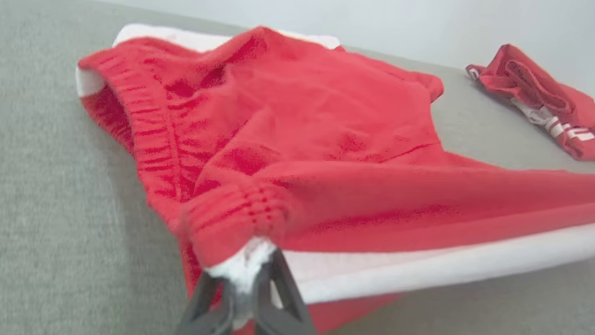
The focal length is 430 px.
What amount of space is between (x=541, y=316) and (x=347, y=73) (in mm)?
231

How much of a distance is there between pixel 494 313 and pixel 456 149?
167 mm

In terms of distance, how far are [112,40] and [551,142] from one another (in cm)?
44.4

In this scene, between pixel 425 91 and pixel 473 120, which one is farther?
pixel 473 120

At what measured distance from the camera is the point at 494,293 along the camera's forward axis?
24.9cm

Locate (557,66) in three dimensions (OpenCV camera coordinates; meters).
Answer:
(0.546, -0.207, 1.010)

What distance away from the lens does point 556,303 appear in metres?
0.265

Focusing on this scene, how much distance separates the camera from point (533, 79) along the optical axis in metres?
0.533

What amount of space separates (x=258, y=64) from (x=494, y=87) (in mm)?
339

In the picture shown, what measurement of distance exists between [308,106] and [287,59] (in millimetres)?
70

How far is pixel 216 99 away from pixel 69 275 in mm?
134

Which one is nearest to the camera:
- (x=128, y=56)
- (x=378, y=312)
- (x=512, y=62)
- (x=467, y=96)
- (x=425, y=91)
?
(x=378, y=312)

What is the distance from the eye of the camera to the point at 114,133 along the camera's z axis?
0.712ft

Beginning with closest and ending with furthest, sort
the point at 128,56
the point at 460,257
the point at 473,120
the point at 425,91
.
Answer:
the point at 460,257 → the point at 128,56 → the point at 425,91 → the point at 473,120

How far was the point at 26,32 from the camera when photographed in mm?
272

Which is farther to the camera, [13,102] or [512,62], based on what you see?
[512,62]

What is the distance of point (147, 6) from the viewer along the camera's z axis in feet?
1.905

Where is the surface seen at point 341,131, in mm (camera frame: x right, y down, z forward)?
(28, -23, 293)

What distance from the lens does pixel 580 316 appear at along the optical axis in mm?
265

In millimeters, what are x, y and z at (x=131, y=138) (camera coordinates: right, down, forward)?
(-85, -16, 215)

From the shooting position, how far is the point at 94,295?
147mm

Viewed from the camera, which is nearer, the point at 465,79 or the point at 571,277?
the point at 571,277

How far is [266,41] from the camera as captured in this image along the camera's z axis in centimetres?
35.5
